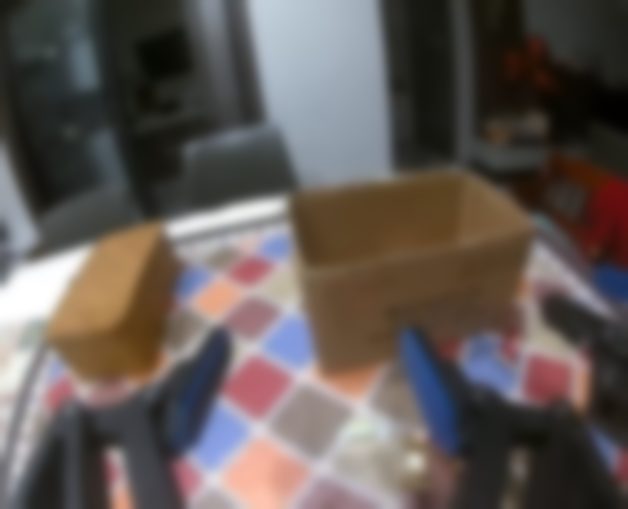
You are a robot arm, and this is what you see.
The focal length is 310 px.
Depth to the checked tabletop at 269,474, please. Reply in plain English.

The depth is 23 cm.

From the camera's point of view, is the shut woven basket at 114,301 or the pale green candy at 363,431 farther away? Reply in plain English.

The more distant is the shut woven basket.

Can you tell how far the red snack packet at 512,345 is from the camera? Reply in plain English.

Somewhere near 28 cm.

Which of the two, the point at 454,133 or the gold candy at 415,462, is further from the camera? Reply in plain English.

It's the point at 454,133.

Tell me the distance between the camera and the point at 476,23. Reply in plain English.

Depth: 164 cm.

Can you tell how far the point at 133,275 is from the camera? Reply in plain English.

I'd say 36 cm.

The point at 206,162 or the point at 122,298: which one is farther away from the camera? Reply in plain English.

That's the point at 206,162.

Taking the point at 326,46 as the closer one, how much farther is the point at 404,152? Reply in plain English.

Approximately 193 cm.

